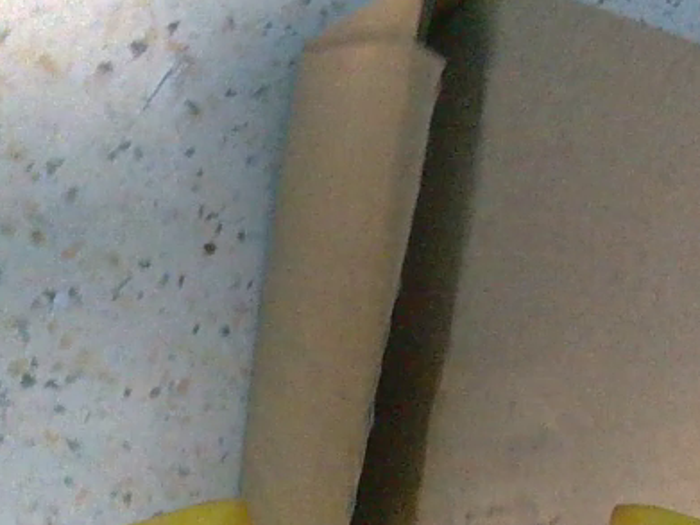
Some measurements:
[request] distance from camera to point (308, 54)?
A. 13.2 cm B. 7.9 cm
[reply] A. 13.2 cm
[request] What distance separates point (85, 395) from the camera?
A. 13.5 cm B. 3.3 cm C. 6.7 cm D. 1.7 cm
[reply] A. 13.5 cm
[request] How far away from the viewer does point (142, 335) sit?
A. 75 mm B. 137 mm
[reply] B. 137 mm
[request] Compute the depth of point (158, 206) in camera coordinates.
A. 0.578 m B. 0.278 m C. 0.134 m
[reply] C. 0.134 m
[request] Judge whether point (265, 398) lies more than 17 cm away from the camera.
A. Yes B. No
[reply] B. No
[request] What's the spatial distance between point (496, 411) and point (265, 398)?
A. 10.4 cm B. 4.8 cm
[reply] B. 4.8 cm
